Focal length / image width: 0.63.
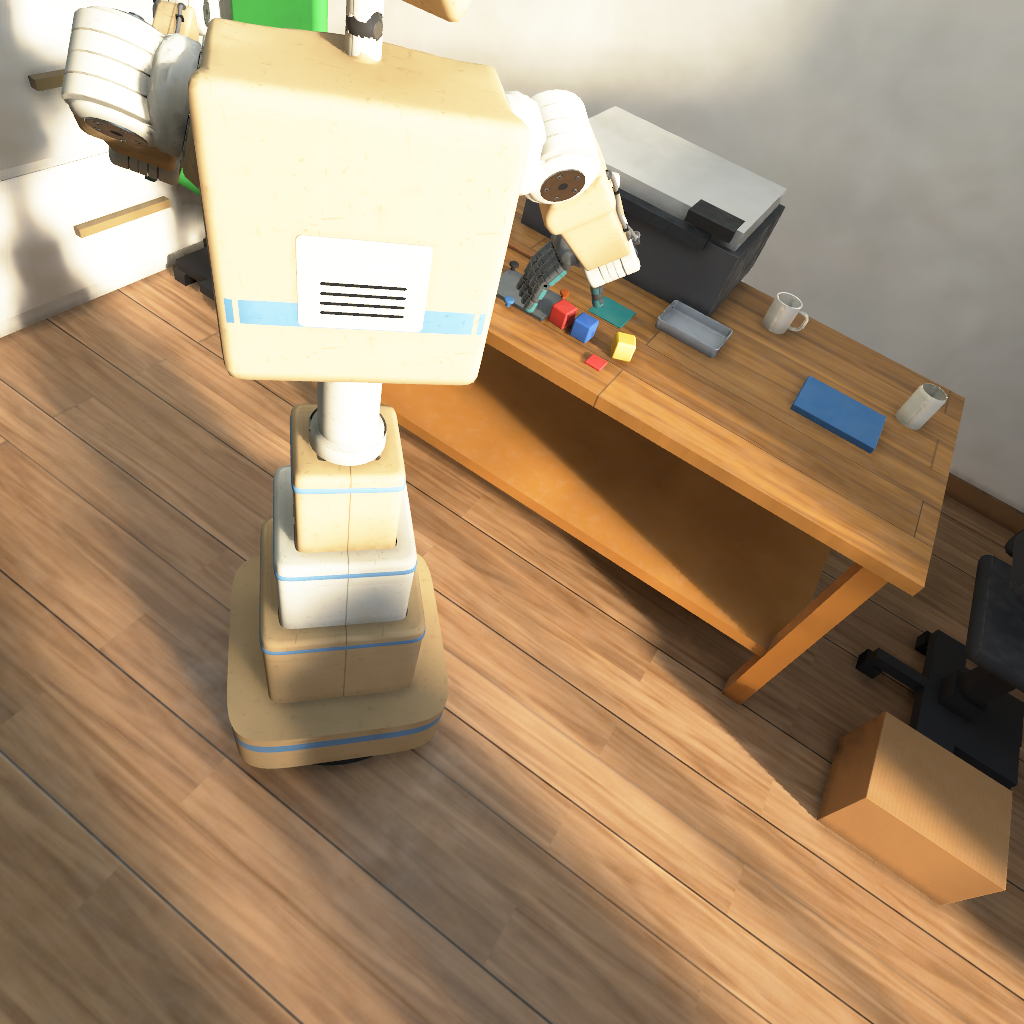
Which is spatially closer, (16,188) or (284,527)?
(284,527)

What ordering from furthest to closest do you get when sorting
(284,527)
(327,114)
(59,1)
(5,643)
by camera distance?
(59,1), (5,643), (284,527), (327,114)

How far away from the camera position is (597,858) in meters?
1.636

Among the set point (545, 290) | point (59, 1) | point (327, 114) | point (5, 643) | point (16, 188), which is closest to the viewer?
point (327, 114)

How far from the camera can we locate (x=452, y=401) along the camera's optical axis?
2.146 m

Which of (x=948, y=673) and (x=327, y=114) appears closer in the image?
(x=327, y=114)

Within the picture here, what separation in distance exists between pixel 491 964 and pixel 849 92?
9.180 feet

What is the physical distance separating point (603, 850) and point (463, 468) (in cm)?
127.5

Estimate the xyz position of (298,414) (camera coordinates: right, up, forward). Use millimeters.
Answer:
(-365, 167, 1135)

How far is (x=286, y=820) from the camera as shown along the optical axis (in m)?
1.539

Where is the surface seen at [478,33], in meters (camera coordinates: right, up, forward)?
(-0.140, 2.005, 2.785)

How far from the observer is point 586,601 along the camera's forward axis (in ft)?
6.906

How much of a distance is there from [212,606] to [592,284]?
1.335 m

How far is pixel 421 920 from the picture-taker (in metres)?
1.475

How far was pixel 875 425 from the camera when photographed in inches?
66.19

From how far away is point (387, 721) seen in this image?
1.530 meters

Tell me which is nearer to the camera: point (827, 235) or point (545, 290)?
point (545, 290)

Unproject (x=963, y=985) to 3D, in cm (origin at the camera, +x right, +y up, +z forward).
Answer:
(111.3, -116.8, 163.9)

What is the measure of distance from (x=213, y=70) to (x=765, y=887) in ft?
6.409

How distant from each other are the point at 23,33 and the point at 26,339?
907 millimetres

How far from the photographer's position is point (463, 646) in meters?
1.914

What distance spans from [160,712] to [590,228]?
1.480 meters

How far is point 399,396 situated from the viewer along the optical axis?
210.6 centimetres
